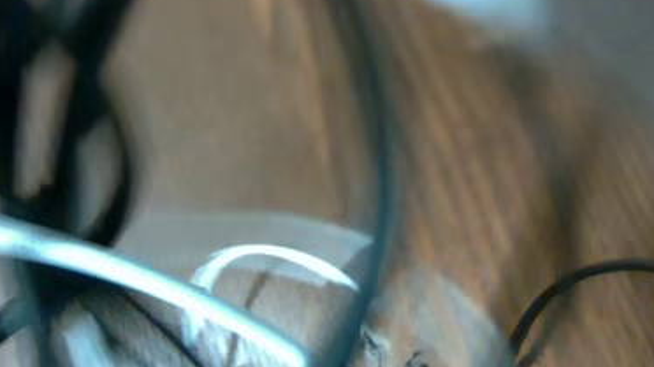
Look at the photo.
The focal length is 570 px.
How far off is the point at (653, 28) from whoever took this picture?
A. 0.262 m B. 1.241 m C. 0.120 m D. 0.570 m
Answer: A
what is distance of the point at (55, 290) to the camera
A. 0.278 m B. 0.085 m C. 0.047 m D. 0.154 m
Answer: A
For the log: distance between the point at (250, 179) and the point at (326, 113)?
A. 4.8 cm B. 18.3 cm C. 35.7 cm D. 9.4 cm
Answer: A
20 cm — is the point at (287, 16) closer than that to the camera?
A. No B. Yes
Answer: A
